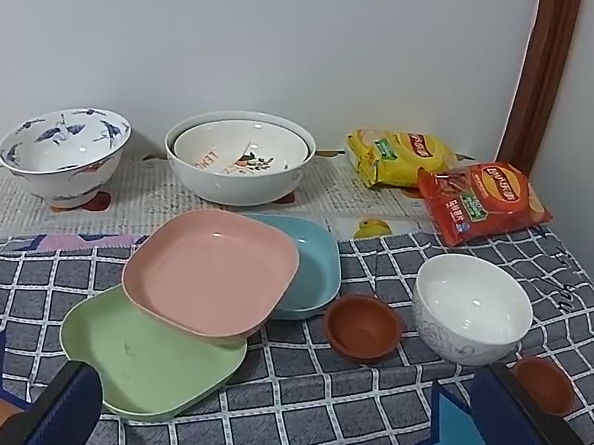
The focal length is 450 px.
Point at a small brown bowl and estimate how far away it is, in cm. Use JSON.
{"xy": [361, 325], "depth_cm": 42.1}
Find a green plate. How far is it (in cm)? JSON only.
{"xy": [154, 369], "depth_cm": 35.9}
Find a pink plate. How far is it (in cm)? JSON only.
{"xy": [211, 273], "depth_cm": 41.6}
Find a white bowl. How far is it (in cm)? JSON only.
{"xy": [471, 312], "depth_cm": 43.8}
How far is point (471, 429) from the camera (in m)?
0.342
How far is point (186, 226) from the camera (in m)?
0.444
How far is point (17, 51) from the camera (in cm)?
52.0
